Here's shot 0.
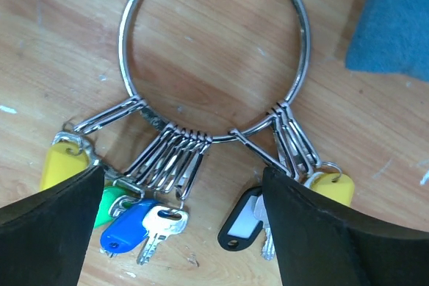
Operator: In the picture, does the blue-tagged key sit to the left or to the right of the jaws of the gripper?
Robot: left
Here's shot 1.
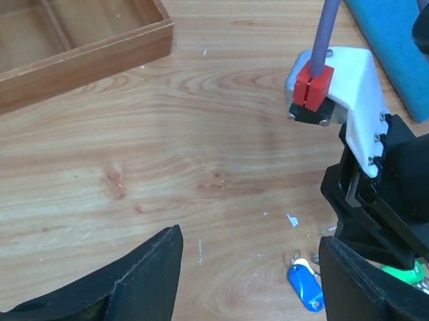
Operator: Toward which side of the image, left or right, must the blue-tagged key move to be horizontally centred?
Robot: left
